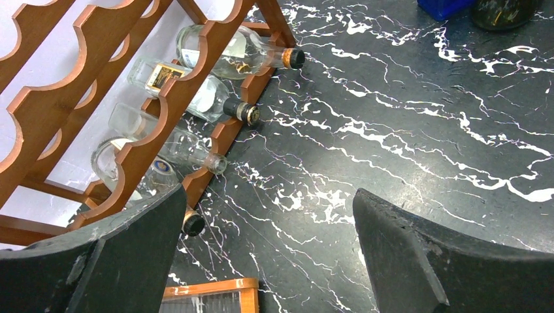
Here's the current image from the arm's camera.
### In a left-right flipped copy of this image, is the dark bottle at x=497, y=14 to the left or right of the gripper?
left

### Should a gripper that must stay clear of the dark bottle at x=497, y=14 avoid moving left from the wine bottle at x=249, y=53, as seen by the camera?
no

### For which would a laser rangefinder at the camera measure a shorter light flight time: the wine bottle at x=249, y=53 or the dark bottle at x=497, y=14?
the dark bottle

